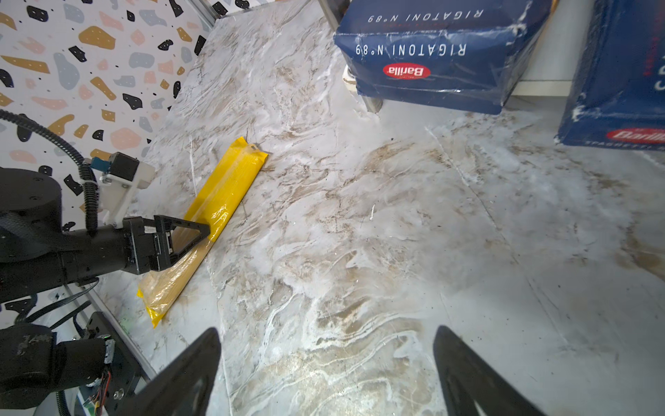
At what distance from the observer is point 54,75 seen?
493 mm

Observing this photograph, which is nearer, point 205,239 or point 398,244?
point 398,244

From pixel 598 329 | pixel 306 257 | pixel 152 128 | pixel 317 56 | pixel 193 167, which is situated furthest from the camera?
pixel 152 128

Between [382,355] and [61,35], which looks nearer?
[382,355]

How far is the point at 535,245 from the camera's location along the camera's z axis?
8.10 inches

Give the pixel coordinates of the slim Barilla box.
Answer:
(619,91)

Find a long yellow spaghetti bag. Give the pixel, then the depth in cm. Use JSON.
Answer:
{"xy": [227, 191], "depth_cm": 36.9}

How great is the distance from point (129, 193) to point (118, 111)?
44.1cm

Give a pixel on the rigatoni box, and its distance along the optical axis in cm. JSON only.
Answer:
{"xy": [432, 61], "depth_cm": 17.4}

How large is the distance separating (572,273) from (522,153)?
0.109 meters

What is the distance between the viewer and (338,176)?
0.319 m

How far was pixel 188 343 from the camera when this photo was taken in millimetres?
339

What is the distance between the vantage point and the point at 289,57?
460 mm

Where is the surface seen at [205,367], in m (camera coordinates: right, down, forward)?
(-0.044, 0.054, 0.084)

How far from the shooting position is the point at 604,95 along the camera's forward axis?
0.136m

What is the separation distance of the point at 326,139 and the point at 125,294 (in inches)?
18.42

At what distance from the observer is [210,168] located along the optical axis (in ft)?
1.492

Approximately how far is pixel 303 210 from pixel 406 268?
15.2 centimetres

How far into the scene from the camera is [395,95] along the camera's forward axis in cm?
23.0

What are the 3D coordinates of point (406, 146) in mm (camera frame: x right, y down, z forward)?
(98, -69, 290)
